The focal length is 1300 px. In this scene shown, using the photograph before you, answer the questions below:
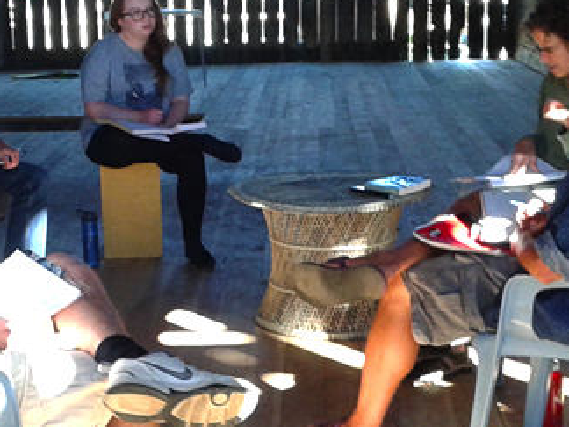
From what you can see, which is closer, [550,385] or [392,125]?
[550,385]

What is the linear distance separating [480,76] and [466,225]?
9224mm

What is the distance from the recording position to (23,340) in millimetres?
2535

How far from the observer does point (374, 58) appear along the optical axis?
14.6 metres

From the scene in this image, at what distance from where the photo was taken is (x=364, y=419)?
132 inches

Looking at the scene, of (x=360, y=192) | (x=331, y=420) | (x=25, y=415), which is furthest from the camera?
(x=360, y=192)

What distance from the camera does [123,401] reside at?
2342 millimetres

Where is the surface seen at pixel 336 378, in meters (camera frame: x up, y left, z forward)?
(-0.51, -0.16, 4.01)

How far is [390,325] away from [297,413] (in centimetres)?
59

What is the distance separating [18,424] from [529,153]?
2.09 metres

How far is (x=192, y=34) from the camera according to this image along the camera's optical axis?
14802mm

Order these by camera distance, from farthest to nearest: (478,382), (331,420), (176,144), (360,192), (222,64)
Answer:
(222,64) > (176,144) > (360,192) > (331,420) > (478,382)

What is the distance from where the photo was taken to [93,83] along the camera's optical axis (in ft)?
17.6

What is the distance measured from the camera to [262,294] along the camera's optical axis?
4982mm

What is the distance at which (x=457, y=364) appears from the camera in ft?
13.1

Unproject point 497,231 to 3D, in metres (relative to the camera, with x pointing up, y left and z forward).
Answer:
(-0.04, -0.53, 3.25)

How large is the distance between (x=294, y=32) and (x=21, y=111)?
507cm

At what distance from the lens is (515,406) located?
12.4 feet

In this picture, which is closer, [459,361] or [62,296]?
[62,296]

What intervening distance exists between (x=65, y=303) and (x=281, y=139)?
20.3ft

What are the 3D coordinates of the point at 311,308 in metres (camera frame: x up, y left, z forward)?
(-0.32, -0.09, 4.40)

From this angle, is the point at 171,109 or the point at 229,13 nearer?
the point at 171,109

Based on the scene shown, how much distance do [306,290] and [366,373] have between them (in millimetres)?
361
